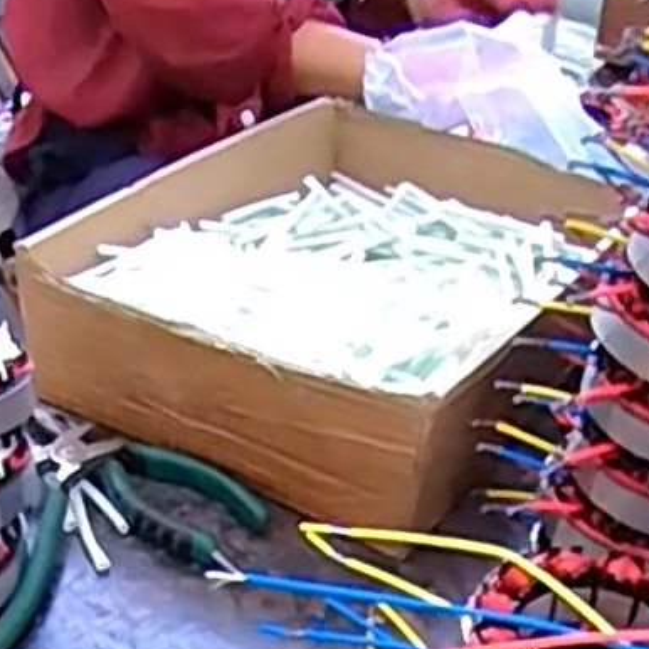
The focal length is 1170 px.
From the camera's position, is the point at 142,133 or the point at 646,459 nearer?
the point at 646,459

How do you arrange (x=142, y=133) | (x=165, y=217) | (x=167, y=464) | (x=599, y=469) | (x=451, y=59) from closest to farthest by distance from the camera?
1. (x=599, y=469)
2. (x=167, y=464)
3. (x=165, y=217)
4. (x=451, y=59)
5. (x=142, y=133)

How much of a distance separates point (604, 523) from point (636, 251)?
0.387 feet

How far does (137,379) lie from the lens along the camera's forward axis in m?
0.574

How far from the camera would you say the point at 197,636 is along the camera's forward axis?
0.484 metres

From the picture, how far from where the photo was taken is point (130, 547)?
53.2cm

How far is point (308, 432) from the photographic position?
52.2 cm

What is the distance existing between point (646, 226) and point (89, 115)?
0.712m

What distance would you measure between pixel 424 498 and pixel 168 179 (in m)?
0.255

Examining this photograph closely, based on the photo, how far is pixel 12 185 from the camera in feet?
3.738

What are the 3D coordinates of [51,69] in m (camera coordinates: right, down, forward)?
(-0.250, -0.231, 1.099)

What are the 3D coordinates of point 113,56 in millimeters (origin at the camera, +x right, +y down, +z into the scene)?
(-176, -221, 1001)

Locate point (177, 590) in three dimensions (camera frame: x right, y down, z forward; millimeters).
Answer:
(-65, 118, 510)

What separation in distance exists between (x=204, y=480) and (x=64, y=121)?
60.0 cm

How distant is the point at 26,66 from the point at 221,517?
705 mm

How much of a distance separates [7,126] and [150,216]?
0.552m

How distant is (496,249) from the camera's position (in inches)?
29.45

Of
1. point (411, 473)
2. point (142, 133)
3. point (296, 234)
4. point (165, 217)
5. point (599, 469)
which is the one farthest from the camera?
point (142, 133)

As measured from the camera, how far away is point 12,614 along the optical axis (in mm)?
474

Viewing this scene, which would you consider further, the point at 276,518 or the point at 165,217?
the point at 165,217

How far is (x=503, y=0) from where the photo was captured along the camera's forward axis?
96.3 cm

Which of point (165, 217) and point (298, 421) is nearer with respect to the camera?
point (298, 421)

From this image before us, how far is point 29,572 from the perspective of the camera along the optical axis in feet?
1.600
